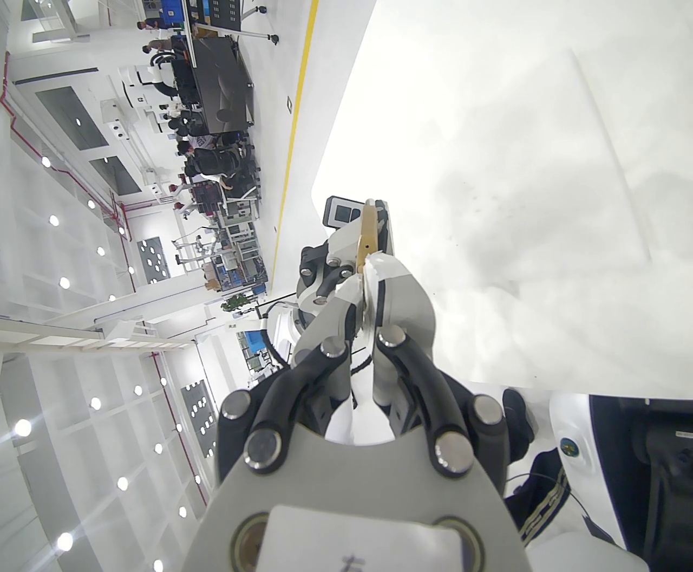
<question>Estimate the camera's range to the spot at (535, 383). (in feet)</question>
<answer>1.1 feet</answer>
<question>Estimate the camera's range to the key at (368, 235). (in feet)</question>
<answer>0.5 feet</answer>
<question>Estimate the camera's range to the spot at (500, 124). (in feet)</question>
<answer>0.9 feet</answer>
